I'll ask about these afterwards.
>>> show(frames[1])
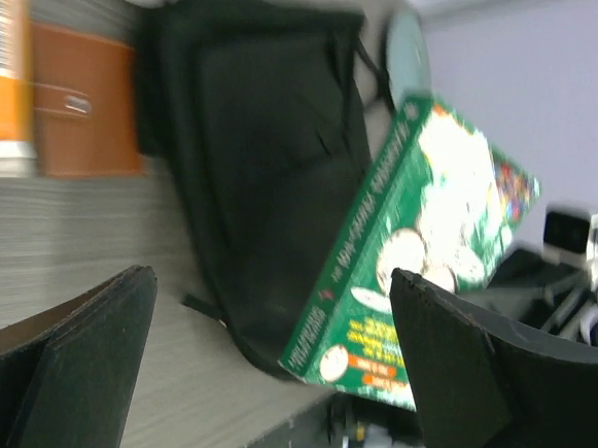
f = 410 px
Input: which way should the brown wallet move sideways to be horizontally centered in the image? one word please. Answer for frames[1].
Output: right
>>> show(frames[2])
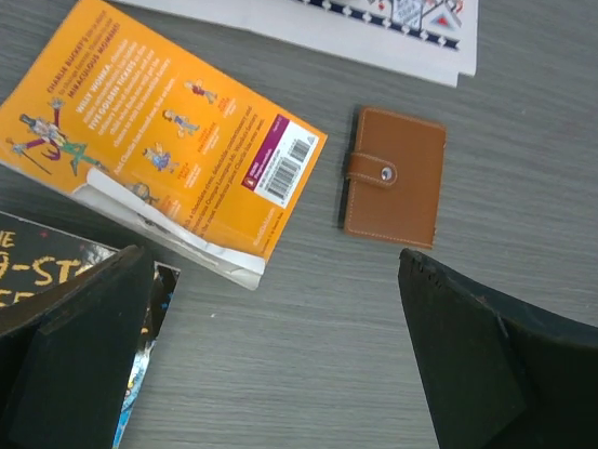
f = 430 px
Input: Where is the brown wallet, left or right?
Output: right
